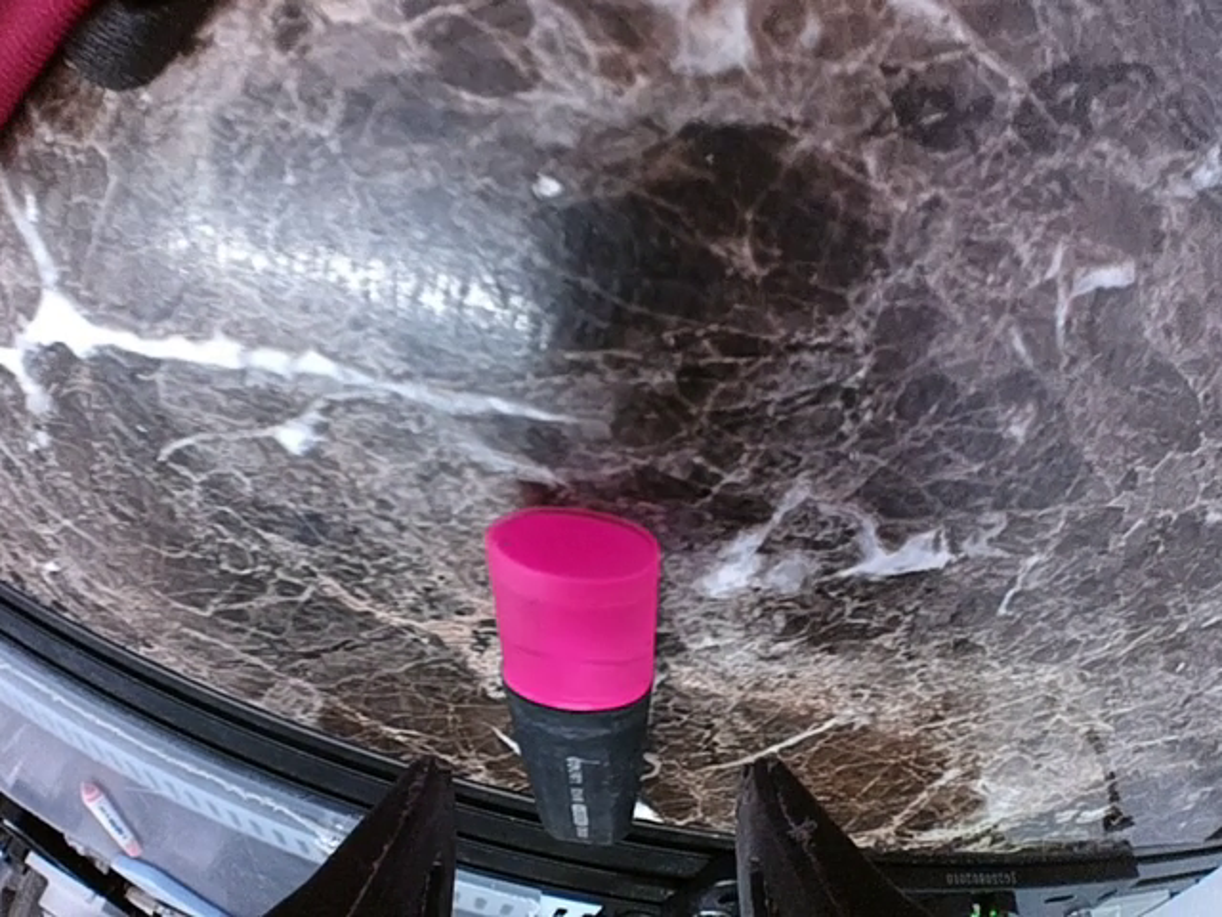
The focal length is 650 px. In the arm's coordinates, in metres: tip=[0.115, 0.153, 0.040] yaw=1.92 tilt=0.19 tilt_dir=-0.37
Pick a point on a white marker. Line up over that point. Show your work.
White marker: at (96, 801)
Going straight down, the gripper lands at: (607, 710)
Gap right in the image ≈ -0.288 m
Gap up in the image ≈ -0.207 m
Image right, in the arm's axes = (cos(yaw), sin(yaw)) = (cos(1.92), sin(1.92)) = (-0.342, 0.940)
Image up, in the arm's axes = (-sin(yaw), cos(yaw)) = (-0.940, -0.342)
Move = gap right × image right + gap up × image up = -0.288 × (-0.342, 0.940) + (-0.207) × (-0.940, -0.342) = (0.293, -0.200) m
Target = tip + move = (0.115, 0.153) + (0.293, -0.200) = (0.408, -0.047) m
Length of the move = √(0.293² + (-0.200)²) = 0.355 m
Lined up before the move (within 0.02 m)? 0.355 ≥ 0.02, so no
